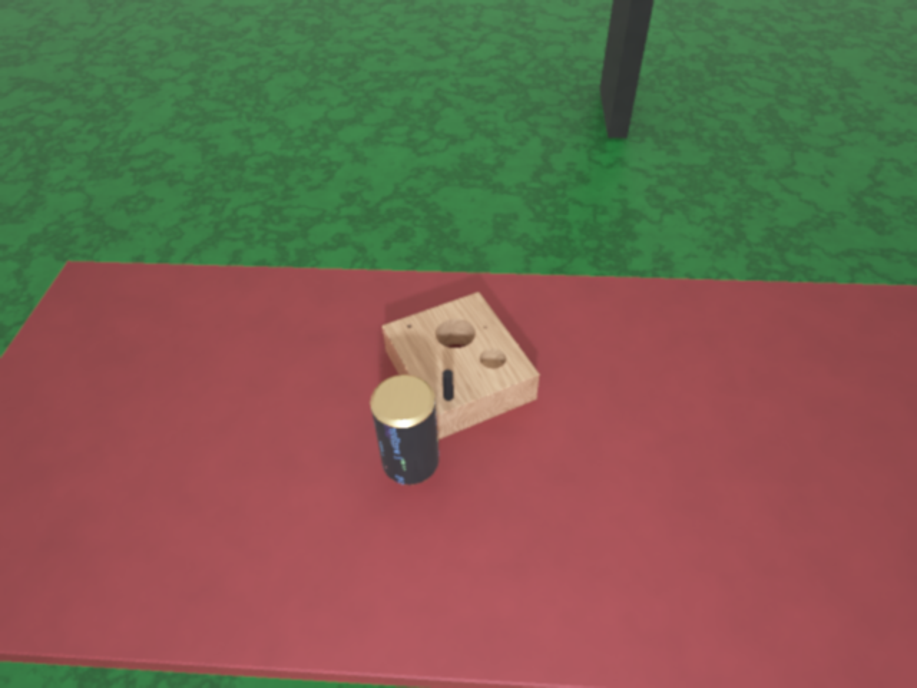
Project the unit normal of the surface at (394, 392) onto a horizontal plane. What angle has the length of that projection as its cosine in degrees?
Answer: 90
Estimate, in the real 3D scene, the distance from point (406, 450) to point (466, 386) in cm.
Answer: 12.5
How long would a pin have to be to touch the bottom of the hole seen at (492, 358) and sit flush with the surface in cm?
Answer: 2.1
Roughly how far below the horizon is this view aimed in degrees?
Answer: 48
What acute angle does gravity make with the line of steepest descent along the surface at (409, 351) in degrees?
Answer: 89
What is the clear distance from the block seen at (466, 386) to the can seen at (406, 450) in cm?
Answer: 0.7
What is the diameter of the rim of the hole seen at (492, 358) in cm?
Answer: 3.3
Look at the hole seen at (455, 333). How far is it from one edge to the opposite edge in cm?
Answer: 5.1
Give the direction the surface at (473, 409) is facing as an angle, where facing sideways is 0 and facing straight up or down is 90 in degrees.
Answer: 1
